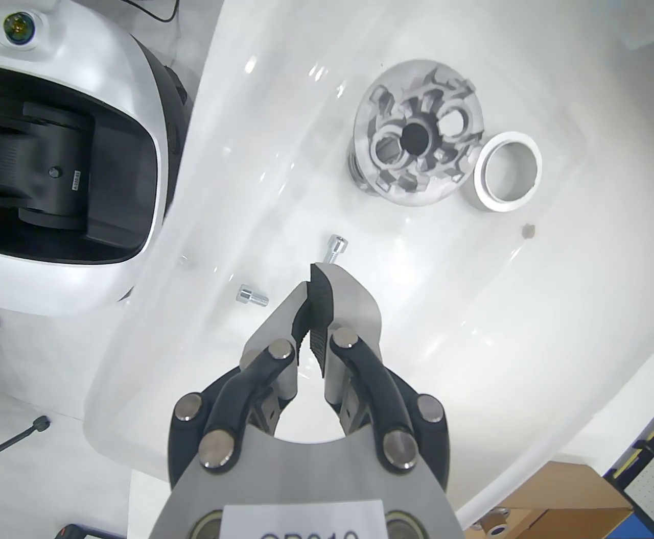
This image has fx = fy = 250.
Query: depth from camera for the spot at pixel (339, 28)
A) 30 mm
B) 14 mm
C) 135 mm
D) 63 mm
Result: C
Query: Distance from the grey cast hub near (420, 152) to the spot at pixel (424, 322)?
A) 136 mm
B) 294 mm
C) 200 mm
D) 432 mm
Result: A
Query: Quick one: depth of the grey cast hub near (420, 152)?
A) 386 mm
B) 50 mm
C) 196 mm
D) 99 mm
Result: D
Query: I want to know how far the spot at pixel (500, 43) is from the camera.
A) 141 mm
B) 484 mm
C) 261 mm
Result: A
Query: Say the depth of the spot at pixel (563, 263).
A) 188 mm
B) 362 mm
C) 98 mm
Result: A
